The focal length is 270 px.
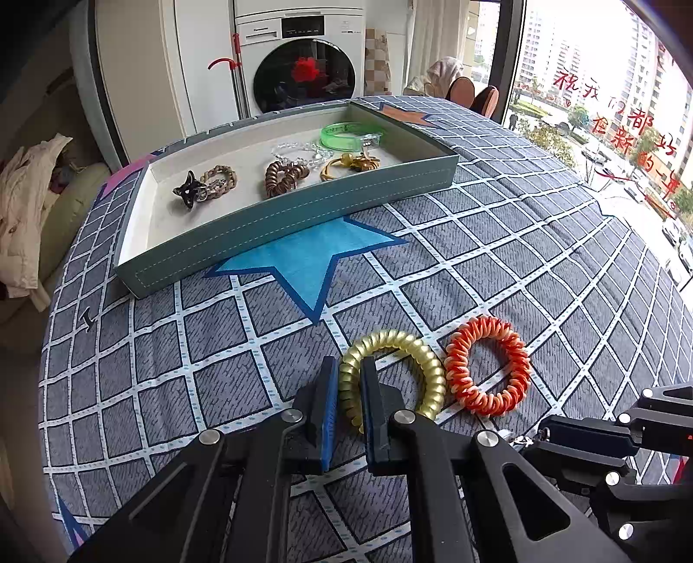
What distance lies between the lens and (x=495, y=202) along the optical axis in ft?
0.723

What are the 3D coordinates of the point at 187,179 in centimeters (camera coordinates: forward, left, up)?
(20.2, 15.3, 11.1)

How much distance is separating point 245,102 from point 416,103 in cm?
76.4

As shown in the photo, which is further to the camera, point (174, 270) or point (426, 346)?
point (174, 270)

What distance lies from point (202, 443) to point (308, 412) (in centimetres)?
3.7

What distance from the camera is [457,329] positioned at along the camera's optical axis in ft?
0.465

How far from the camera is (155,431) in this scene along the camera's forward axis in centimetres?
10.2

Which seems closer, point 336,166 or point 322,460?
point 322,460

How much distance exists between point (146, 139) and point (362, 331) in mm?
1096

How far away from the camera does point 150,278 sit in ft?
0.475

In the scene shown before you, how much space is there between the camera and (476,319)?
0.444 ft

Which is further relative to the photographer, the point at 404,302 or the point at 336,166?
the point at 336,166

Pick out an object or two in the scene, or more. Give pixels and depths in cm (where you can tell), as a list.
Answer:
- gold coil bracelet (391, 372)
- tray (281, 225): 17.5 cm

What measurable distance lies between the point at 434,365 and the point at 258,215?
136 mm

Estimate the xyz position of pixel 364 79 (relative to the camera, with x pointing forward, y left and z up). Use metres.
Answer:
(1.048, -0.074, 1.128)

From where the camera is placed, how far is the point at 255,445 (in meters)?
0.064

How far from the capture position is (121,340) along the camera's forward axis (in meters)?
0.134

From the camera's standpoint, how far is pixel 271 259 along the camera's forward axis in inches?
6.77
